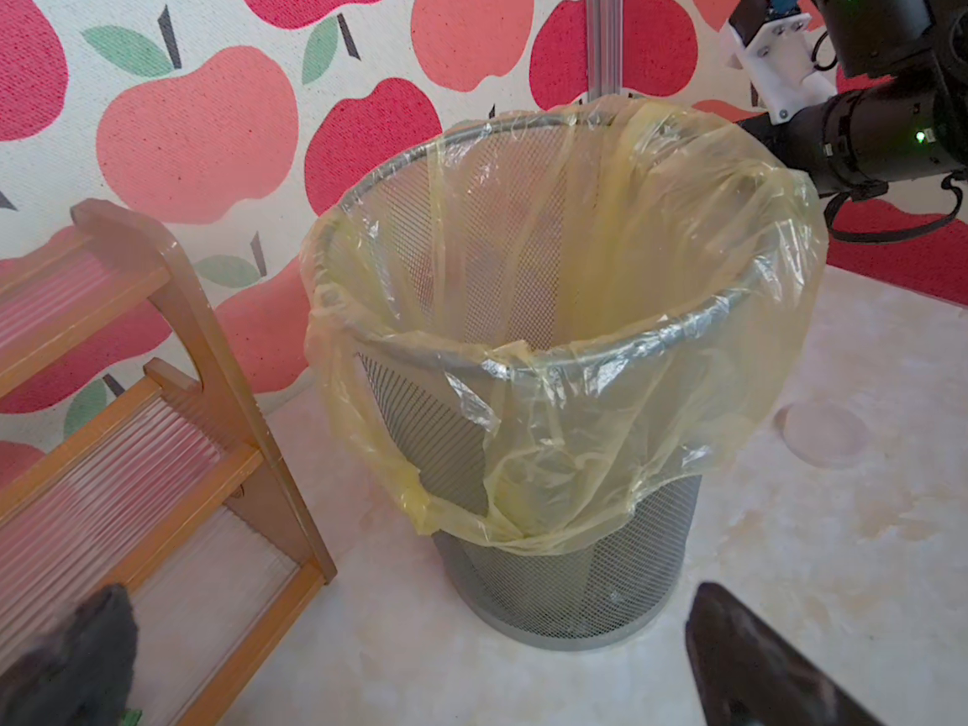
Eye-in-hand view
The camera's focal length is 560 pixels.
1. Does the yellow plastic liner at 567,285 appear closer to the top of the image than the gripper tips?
yes
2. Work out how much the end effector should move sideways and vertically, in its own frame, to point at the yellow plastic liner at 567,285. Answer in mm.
118 mm to the right and 103 mm down
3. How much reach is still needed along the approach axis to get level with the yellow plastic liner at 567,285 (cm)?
approx. 32 cm
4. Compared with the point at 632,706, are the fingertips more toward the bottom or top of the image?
top
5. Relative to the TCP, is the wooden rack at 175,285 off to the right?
no
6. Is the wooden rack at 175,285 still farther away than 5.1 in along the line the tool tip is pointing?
yes
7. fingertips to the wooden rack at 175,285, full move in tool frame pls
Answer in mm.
121 mm to the left, 39 mm down and 195 mm forward
